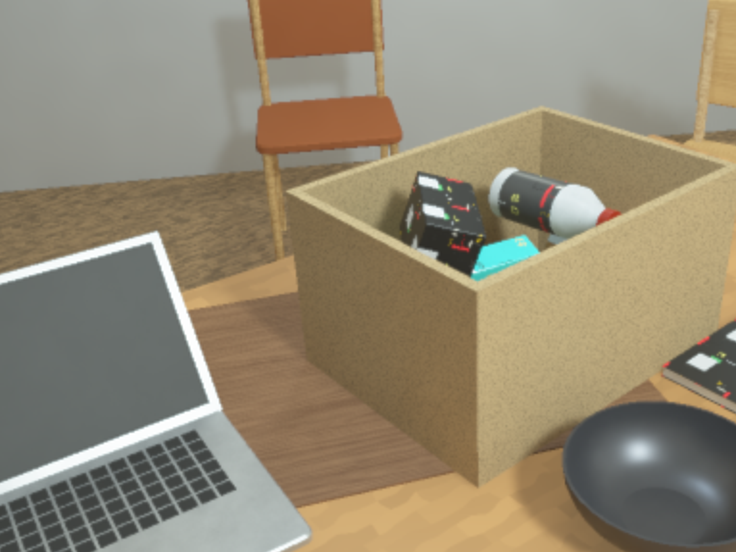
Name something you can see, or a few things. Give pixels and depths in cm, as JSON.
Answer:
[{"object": "bowl", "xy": [671, 481], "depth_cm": 81.9}, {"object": "box", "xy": [444, 222], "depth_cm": 87.6}, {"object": "bottle", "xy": [546, 204], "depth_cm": 96.4}]

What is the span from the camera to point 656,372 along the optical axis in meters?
0.976

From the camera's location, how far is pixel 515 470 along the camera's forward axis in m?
0.859

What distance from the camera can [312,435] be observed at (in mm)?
927

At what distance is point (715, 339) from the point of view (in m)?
1.009

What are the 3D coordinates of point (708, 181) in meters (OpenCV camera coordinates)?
(0.359, -0.099, 0.900)

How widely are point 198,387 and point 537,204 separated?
42.4cm

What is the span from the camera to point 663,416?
83.7 cm

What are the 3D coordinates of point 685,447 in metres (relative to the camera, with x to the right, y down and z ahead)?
(0.309, 0.167, 0.830)

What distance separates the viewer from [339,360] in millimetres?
983

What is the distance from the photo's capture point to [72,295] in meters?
0.924

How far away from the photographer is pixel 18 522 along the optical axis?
2.717 feet
